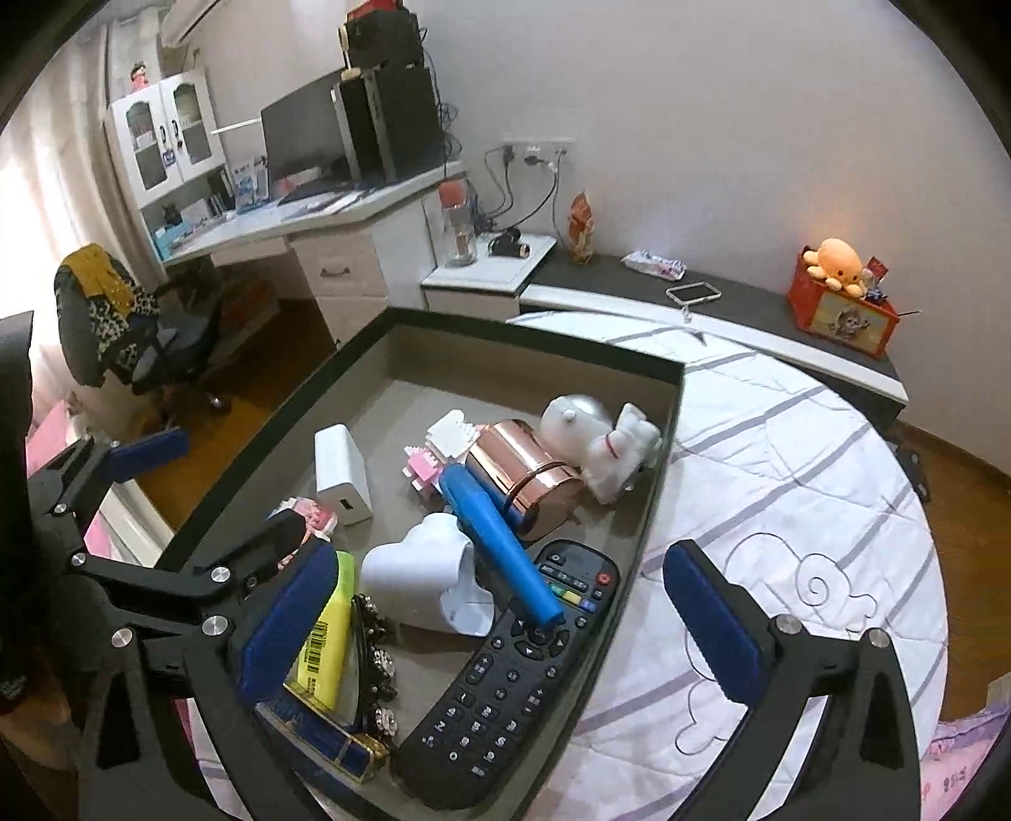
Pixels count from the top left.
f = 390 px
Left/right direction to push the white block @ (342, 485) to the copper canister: right.
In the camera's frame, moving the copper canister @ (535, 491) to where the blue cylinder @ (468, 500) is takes 1.3 inches to the left, 0.2 inches down and 0.3 inches forward.
